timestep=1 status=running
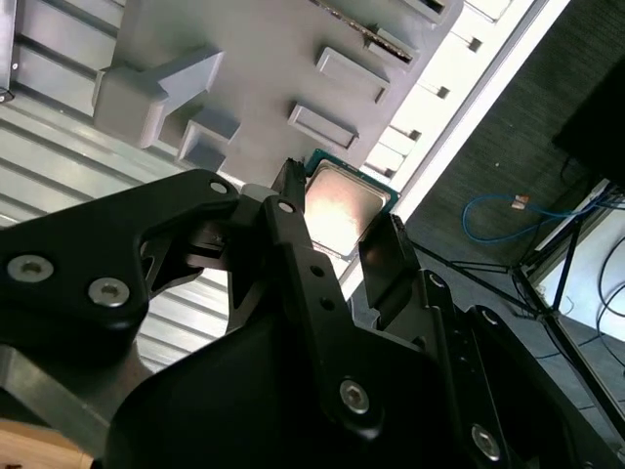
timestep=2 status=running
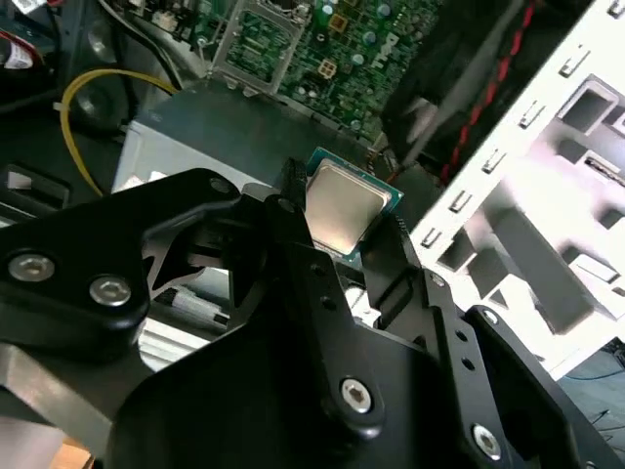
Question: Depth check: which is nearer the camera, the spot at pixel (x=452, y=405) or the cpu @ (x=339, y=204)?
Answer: spot at pixel (x=452, y=405)

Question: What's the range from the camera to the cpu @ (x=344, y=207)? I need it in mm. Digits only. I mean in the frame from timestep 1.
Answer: 149

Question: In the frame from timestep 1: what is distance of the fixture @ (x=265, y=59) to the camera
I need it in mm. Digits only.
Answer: 296

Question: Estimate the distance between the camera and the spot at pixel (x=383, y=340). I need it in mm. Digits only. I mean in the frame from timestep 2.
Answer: 88

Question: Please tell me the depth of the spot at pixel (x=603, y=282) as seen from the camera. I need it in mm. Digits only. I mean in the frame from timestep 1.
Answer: 1282

